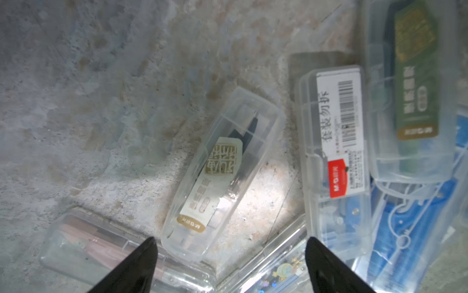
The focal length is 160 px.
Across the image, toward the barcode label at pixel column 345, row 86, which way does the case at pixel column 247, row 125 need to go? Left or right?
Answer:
Right
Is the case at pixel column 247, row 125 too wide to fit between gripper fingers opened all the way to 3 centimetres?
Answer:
Yep
